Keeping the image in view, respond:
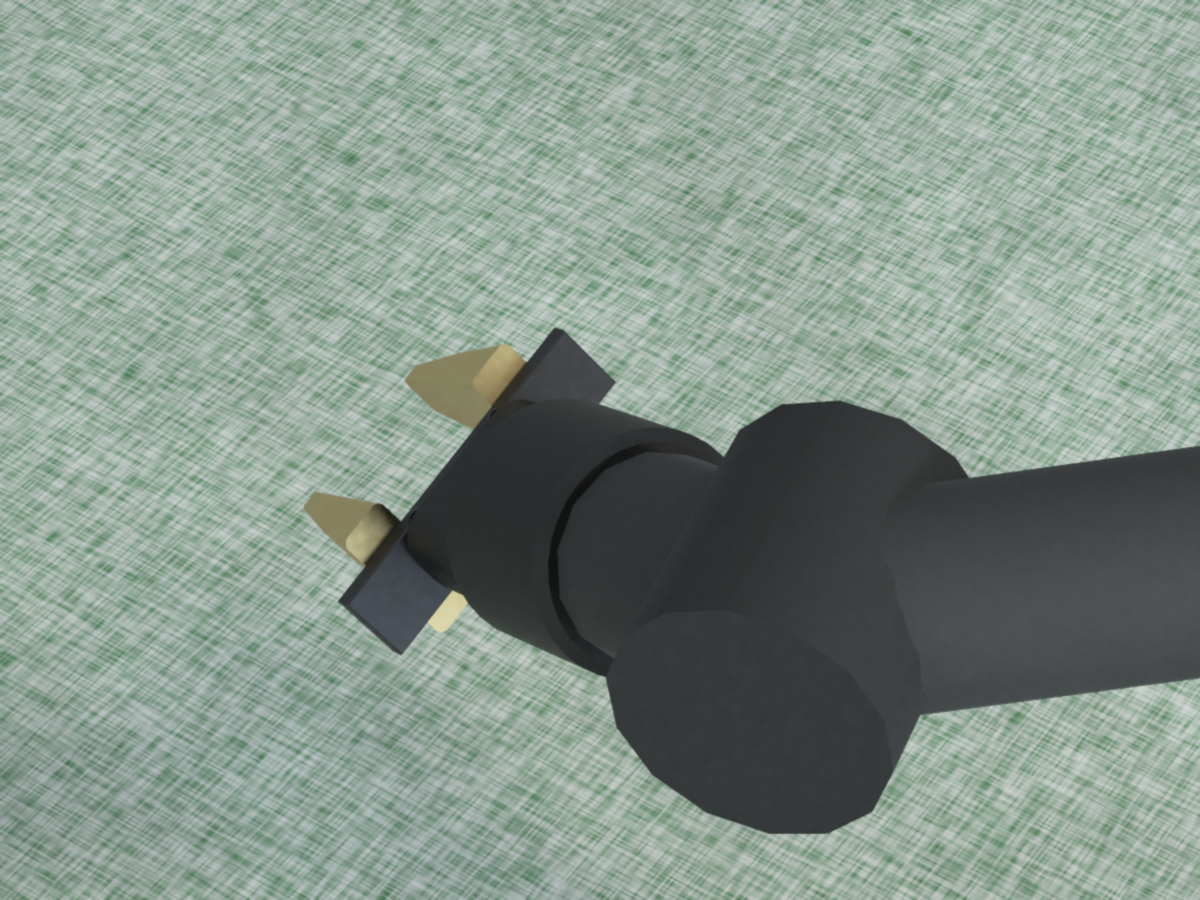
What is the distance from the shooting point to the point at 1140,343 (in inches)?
66.26

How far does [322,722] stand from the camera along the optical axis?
1.51 m

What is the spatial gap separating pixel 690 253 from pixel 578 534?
77.3 centimetres

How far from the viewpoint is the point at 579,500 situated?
0.96 meters

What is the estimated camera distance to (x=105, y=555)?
5.146 feet

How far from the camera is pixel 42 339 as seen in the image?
165.9cm

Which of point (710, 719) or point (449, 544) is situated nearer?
point (710, 719)

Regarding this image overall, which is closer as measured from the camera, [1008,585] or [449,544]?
[1008,585]

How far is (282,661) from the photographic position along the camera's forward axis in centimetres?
153.0

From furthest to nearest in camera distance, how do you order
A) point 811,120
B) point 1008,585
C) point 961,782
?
point 811,120
point 961,782
point 1008,585

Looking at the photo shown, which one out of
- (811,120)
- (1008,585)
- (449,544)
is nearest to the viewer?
(1008,585)

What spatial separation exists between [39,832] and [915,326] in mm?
451

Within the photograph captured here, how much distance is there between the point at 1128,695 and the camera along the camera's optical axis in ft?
5.03

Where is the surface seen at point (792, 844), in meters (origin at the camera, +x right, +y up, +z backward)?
(0.071, -0.146, -1.472)

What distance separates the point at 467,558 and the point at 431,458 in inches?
24.83

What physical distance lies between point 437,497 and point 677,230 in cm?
71.0

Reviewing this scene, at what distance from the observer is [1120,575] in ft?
2.87

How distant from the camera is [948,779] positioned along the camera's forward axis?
1.50m

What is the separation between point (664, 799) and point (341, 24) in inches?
19.32

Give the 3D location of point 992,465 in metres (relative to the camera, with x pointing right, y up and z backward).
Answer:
(0.161, -0.006, -1.625)

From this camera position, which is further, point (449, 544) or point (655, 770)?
point (449, 544)

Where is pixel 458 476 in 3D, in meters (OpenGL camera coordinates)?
(-0.035, -0.007, -0.994)

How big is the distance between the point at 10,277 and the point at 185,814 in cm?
31.5
